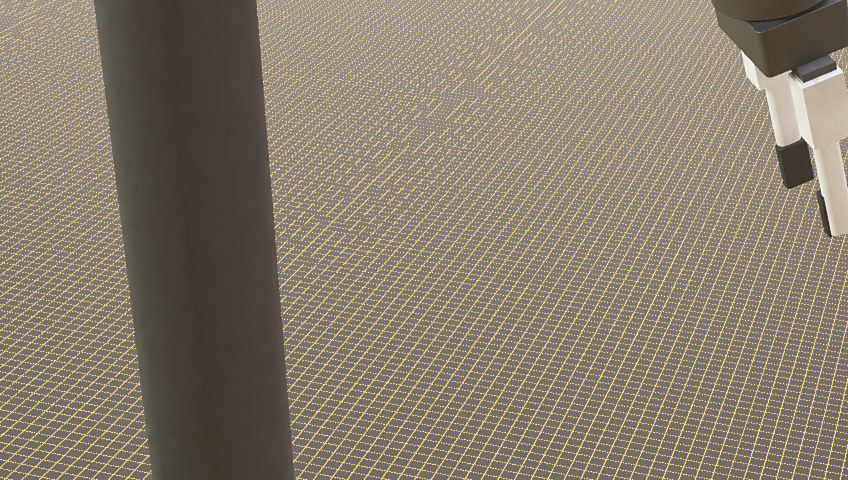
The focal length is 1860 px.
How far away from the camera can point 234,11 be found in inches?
26.52

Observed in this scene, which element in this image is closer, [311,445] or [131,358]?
[311,445]

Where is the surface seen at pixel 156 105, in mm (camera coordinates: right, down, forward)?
(-98, -49, 679)

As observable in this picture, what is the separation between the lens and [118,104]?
27.09 inches

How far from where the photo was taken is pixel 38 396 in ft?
4.868

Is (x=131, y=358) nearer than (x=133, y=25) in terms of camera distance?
No

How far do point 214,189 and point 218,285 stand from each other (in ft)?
0.134

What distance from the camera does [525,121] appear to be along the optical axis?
217.5cm

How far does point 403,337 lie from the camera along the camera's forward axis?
161.7cm

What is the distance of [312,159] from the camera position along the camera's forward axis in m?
2.021

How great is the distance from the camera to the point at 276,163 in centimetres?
200.4

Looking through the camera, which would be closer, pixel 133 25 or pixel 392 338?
pixel 133 25

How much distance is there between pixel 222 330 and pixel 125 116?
94 mm

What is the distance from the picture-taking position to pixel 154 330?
0.729 meters

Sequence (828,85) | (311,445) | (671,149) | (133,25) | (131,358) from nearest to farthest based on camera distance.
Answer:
(133,25) < (828,85) < (311,445) < (131,358) < (671,149)

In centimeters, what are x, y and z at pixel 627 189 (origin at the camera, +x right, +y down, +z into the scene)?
(21.7, -5.4, 198.2)

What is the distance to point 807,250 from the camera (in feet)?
6.058

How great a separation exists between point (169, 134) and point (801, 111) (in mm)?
473

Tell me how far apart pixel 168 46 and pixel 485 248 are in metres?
1.157

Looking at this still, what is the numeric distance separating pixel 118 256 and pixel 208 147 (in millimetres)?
1084

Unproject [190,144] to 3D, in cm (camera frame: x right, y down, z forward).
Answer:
(-8.6, -3.5, 68.5)

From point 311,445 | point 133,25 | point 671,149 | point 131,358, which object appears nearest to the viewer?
point 133,25

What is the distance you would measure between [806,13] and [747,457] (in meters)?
0.524
